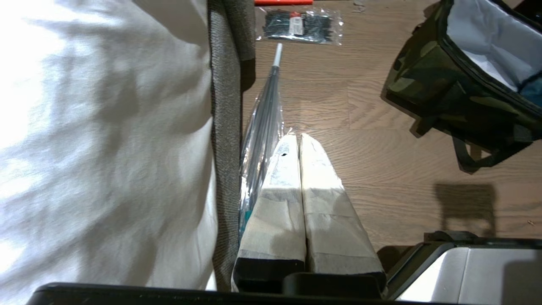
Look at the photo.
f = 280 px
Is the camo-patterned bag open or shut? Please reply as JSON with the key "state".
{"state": "open"}

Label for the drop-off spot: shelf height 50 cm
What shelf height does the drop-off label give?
The label gives a shelf height of 50 cm.

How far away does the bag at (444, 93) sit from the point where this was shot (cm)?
approx. 55.5 centimeters

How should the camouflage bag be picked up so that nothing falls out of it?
By its handle, kept upright

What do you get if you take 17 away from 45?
28

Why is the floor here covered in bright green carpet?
It isn't; it's brown wood-look flooring

